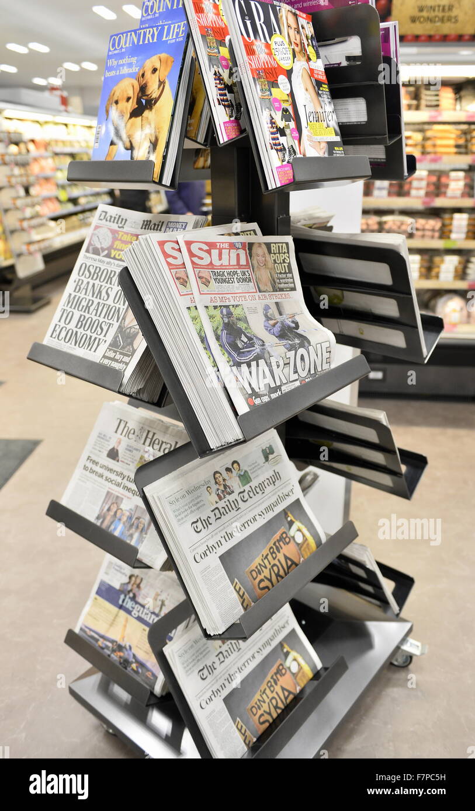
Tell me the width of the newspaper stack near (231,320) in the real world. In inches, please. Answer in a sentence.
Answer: To fit around the newspaper stack near (231,320), the fingers should spread 10.2 in.
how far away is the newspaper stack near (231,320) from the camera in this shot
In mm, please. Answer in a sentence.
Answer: The camera is separated from the newspaper stack near (231,320) by 1493 mm.
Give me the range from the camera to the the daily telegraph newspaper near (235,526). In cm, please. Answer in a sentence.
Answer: The estimated depth of the the daily telegraph newspaper near (235,526) from the camera is 166.5 cm.
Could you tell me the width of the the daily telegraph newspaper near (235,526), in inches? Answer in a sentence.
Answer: The true width of the the daily telegraph newspaper near (235,526) is 13.2 in.
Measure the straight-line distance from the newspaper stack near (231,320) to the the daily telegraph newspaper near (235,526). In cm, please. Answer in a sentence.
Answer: The distance of the newspaper stack near (231,320) from the the daily telegraph newspaper near (235,526) is about 42.4 cm.
